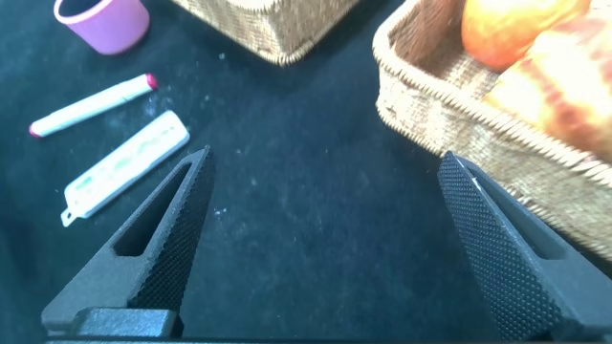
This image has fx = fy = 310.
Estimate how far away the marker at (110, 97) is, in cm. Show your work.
Physical size ≈ 15.5 cm
Opposite edges: (30, 132), (155, 79)
Size in pixels = √((155 − 30)² + (132 − 79)²) = 136 px
Distance from the camera = focal length × physical size ÷ size in pixels = 310 × 15.5 ÷ 136 = 35.3 cm
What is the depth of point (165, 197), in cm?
9.7
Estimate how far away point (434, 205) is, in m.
0.216
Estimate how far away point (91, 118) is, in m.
0.345
